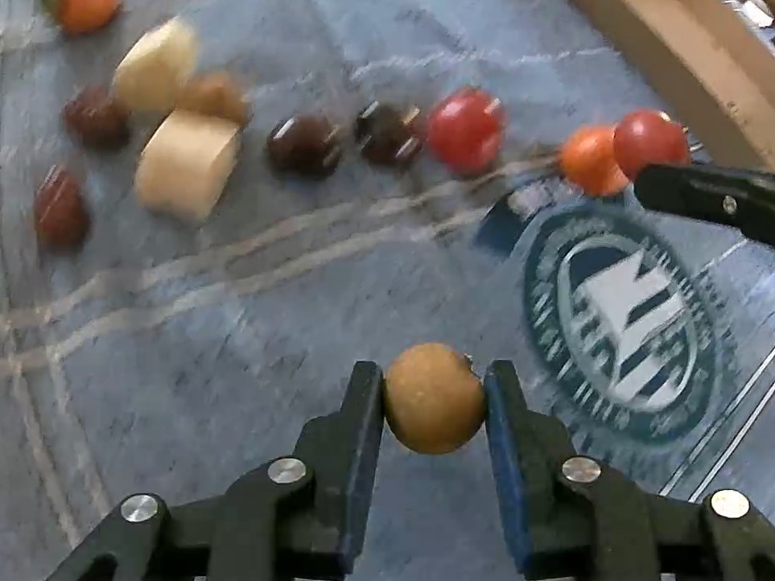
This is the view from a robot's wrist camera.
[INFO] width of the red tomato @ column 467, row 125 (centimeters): 3
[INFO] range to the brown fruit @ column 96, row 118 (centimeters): 15
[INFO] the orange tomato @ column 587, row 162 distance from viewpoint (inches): 8
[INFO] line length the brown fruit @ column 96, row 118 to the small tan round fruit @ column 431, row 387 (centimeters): 15
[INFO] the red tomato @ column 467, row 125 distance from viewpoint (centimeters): 19
